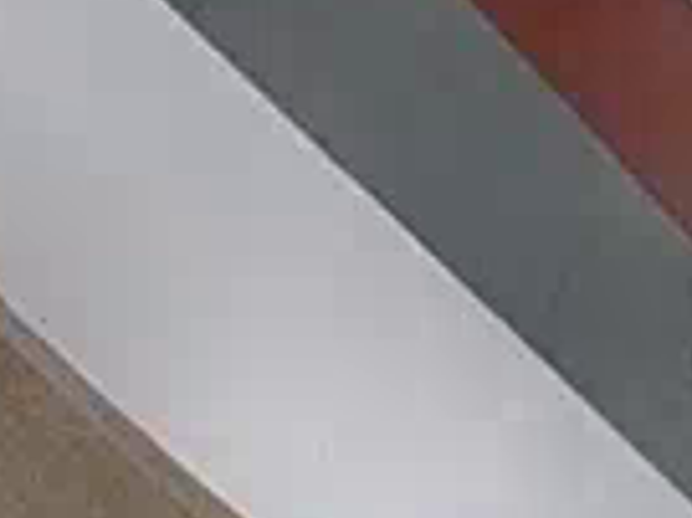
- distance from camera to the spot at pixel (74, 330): 0.336 m
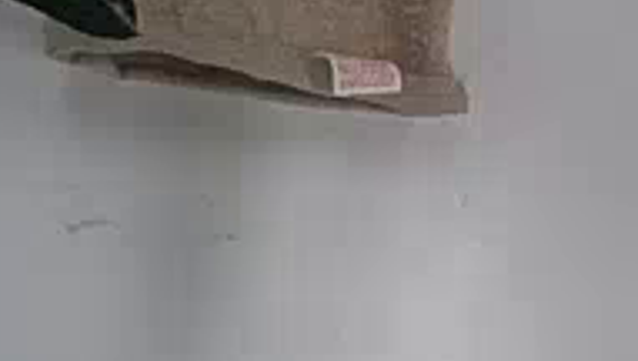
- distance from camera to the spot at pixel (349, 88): 0.270 m
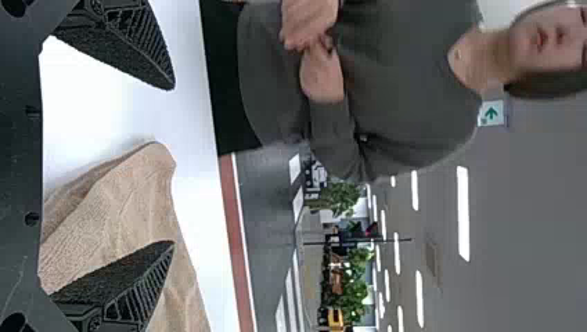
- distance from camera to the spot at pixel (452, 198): 4.489 m
